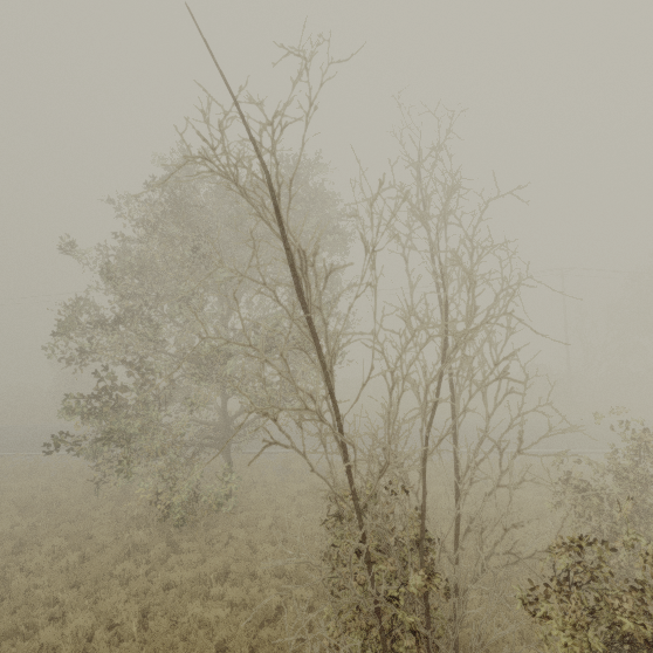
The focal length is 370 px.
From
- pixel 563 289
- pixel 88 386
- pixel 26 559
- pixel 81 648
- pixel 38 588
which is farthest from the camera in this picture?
pixel 88 386

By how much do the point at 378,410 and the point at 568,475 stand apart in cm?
2234

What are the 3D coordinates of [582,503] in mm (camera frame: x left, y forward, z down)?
(-6513, 9420, 4504)

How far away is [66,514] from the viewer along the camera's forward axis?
1430 cm

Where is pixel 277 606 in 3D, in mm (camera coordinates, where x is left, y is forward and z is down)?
(1256, 9894, 7321)

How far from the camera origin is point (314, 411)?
3864 mm

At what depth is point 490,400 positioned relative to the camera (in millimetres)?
34134

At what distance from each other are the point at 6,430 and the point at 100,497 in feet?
61.1

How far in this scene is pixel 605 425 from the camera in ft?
81.1

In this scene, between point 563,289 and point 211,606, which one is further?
point 563,289

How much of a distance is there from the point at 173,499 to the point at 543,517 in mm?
12728

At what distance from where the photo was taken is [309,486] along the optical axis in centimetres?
1628

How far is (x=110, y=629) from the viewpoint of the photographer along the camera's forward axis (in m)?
9.37

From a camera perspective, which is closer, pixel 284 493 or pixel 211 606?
pixel 211 606

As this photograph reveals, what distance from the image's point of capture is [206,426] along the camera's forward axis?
58.2 ft

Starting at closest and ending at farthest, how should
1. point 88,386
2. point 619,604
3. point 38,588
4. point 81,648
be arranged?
point 619,604 → point 81,648 → point 38,588 → point 88,386

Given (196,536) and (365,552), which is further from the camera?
(196,536)

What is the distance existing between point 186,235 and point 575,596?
461 inches

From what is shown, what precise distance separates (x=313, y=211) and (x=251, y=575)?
1252 centimetres

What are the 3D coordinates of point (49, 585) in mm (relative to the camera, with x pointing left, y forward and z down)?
(7664, 10642, 7186)

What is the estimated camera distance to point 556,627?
429 cm

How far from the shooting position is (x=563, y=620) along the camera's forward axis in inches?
168
